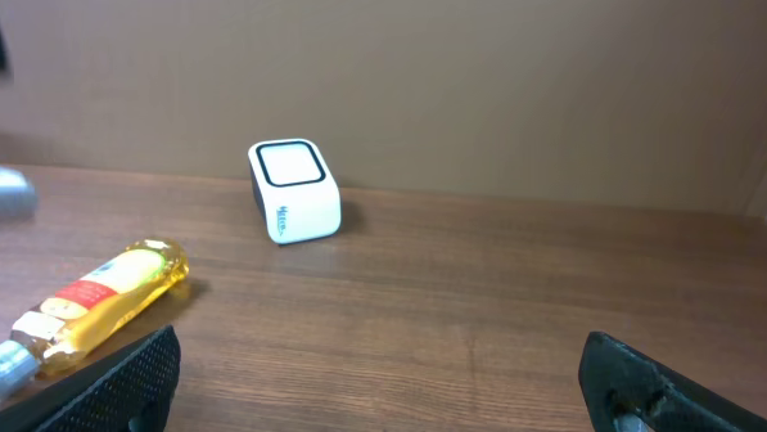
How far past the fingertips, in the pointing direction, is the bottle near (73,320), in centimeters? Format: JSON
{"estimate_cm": 16.6}
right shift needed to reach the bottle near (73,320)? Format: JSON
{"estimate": false}
